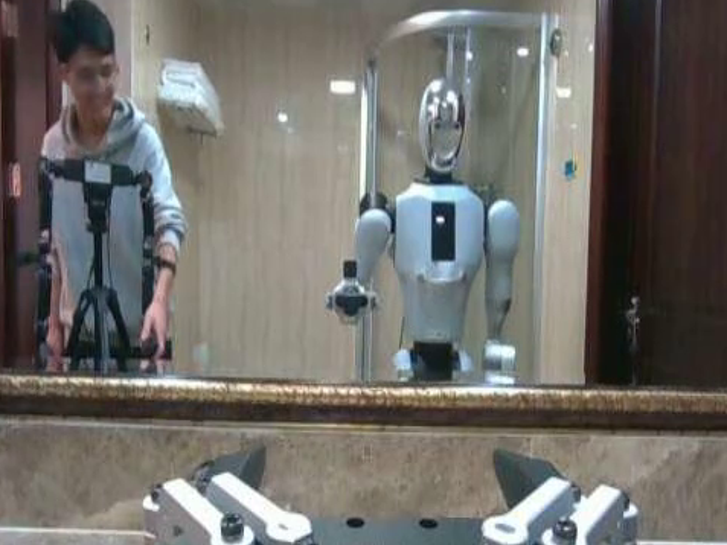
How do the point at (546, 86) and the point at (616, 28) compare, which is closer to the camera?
The point at (616, 28).
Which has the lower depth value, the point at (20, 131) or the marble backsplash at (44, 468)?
The marble backsplash at (44, 468).
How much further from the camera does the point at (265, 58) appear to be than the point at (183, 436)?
8.6ft.
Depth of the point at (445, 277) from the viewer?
2.8ft.
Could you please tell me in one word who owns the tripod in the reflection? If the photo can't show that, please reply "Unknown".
Unknown
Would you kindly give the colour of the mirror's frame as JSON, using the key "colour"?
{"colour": "gold"}
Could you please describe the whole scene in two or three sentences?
A large mirror above a stone surface reflects a humanoid robot with a shiny face, standing in front of a curved glass enclosure. To the left in the reflection, a smiling person in a hooded top stands behind a tripod-mounted rig. White and black mechanical grippers are visible at the bottom of the view.
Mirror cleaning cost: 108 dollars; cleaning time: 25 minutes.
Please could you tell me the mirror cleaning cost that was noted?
The mirror cleaning cost is 108 dollars.
